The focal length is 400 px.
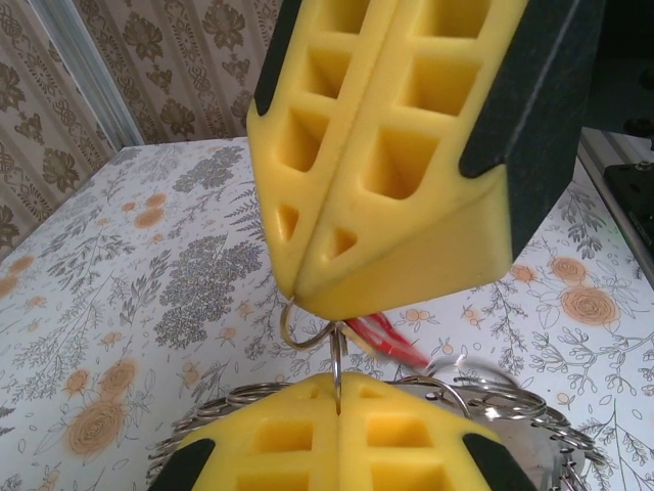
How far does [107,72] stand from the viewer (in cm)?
67.8

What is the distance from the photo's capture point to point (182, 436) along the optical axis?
0.290 meters

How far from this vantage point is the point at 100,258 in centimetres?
47.2

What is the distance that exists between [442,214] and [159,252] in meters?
0.460

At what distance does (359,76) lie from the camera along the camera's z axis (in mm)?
64

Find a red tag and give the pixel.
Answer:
(386, 341)

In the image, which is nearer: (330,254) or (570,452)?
(330,254)

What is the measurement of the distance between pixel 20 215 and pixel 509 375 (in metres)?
0.656

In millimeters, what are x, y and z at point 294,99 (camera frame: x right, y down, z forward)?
(-6, -26, 71)

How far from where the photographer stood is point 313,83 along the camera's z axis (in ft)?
0.241

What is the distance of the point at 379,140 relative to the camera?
2.45 inches

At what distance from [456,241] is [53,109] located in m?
0.756

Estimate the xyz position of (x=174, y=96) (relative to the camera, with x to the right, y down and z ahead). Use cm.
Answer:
(-27.4, -26.2, 69.4)

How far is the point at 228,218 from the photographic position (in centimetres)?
49.2

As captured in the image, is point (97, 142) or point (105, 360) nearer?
point (105, 360)

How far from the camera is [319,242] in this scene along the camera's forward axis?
0.066 metres

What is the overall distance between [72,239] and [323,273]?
56.0 cm

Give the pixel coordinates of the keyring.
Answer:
[511, 404]
